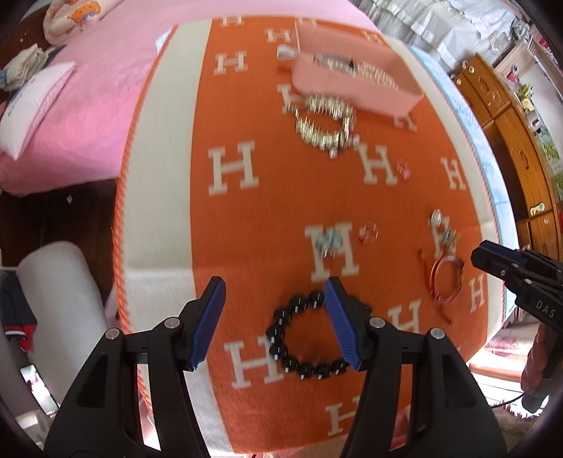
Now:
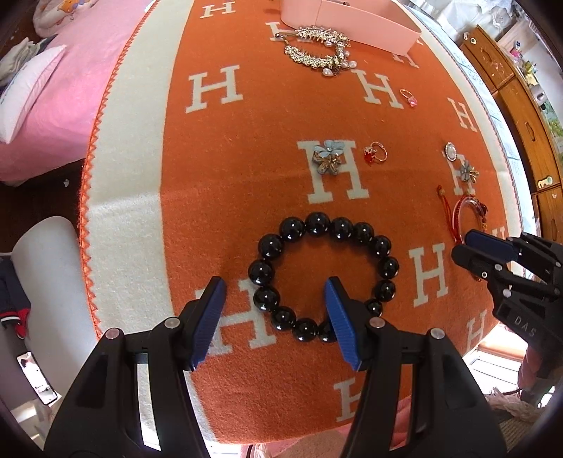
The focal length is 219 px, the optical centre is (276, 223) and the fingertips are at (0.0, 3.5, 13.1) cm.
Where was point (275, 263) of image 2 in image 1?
[285, 325]
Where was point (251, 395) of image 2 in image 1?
[263, 416]
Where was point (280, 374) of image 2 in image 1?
[286, 400]
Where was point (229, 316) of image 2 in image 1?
[249, 361]
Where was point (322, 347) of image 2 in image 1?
[318, 382]
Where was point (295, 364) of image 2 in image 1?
[297, 393]
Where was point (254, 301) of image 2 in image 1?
[269, 351]
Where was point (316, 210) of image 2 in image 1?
[317, 287]
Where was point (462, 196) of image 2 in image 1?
[442, 256]
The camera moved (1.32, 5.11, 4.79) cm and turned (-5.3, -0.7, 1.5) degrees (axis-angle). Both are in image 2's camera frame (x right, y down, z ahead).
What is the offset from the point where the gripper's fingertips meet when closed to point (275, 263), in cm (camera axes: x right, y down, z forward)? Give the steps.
In image 1: (285, 325)
Lens distortion: too large to triangulate
Depth ≈ 14.6 cm
Right of the camera = (x − centre x) × depth ÷ focal length = (275 − 276) × 14.6 ÷ 219 = -0.1 cm
Down from the camera = (y − centre y) × depth ÷ focal length = (263 − 223) × 14.6 ÷ 219 = 2.7 cm
Offset = (right, down, depth) − fingertips = (-0.1, 2.7, 14.6) − (0.0, 3.5, 13.1) = (-0.1, -0.8, 1.5) cm
Between the fingers? no
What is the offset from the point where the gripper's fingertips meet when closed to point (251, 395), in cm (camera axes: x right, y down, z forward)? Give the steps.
In image 1: (263, 416)
Lens distortion: too large to triangulate
Depth ≈ 12.9 cm
Right of the camera ≈ -1.9 cm
Down from the camera ≈ 13.3 cm
Offset = (right, down, depth) − fingertips = (-1.9, 13.3, 12.9) − (0.0, 3.5, 13.1) = (-1.9, 9.8, -0.2) cm
Between the fingers? no
